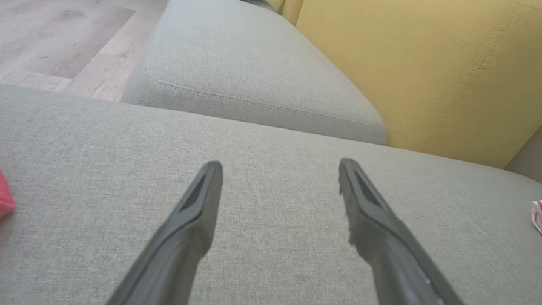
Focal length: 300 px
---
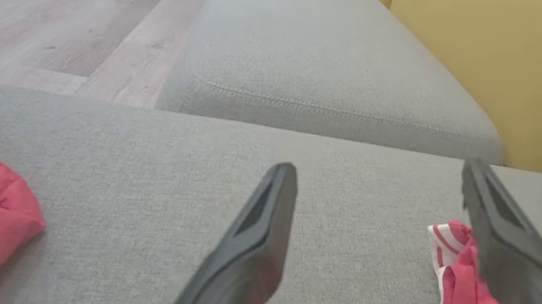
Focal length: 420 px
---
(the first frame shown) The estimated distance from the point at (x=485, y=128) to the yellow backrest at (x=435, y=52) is 7.8 in.
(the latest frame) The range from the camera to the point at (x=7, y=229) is 9.5 in.
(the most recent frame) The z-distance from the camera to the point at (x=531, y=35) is 27.1 in.
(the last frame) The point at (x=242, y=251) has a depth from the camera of 3.2 in.
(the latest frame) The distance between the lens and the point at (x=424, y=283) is 10.8 in.
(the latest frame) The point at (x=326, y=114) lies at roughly 24.0 in from the camera.
